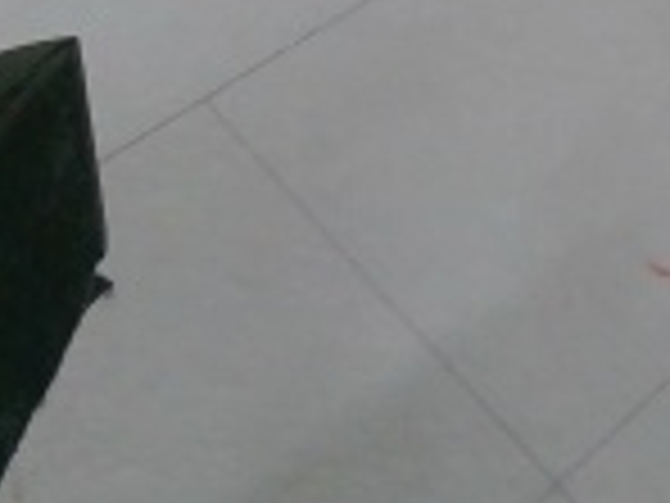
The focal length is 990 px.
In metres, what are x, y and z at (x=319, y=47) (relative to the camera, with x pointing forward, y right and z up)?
(0.186, -0.003, 0.039)

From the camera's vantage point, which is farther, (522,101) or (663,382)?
(522,101)

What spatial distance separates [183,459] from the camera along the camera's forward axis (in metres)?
0.15

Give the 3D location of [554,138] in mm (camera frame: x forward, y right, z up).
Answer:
(173, 40, 20)

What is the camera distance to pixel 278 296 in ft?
0.53

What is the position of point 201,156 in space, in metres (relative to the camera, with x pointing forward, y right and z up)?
(0.175, -0.023, 0.017)

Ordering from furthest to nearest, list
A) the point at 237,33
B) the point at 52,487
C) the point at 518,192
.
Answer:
the point at 237,33, the point at 518,192, the point at 52,487

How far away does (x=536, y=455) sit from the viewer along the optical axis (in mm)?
146

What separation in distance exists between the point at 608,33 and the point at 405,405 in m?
0.09

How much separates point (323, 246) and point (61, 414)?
0.05 meters

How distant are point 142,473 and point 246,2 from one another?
0.09 meters

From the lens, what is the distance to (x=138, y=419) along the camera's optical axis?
0.15m

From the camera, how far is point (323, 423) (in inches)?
5.91

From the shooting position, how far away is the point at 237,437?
0.15 metres

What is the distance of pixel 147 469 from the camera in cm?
14.8

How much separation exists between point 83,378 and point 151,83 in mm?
58

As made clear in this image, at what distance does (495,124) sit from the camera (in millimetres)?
176

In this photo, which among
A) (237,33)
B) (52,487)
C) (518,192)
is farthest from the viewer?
(237,33)

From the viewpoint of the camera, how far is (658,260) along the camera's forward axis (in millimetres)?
160

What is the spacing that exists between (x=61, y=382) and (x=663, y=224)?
0.331 ft

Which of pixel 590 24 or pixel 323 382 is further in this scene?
pixel 590 24

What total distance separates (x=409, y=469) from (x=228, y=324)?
37 mm

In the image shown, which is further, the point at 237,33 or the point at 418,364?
the point at 237,33
